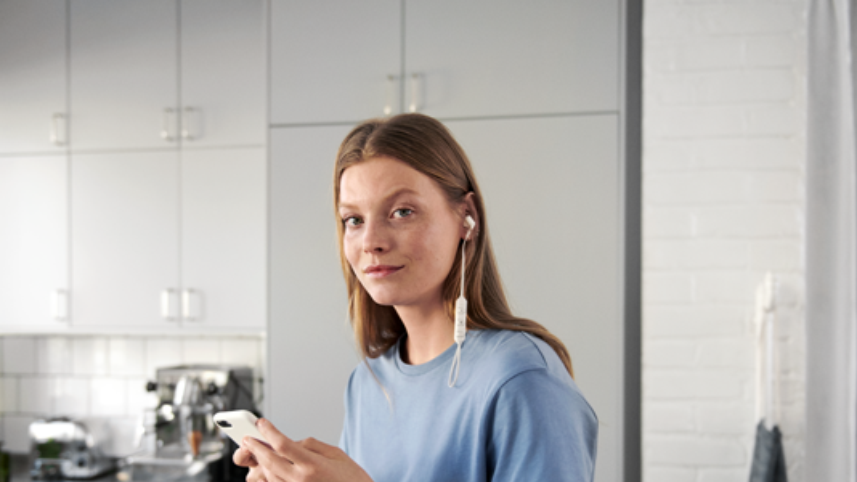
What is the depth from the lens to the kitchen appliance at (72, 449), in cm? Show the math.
Edges: (30, 459), (115, 459)
True size across the view ≈ 33.9 cm
Apparent size = 115 − 30 = 85 px
Focal length ≈ 690 px
Depth = focal length × true size ÷ apparent size = 690 × 33.9 ÷ 85 = 275.2 cm
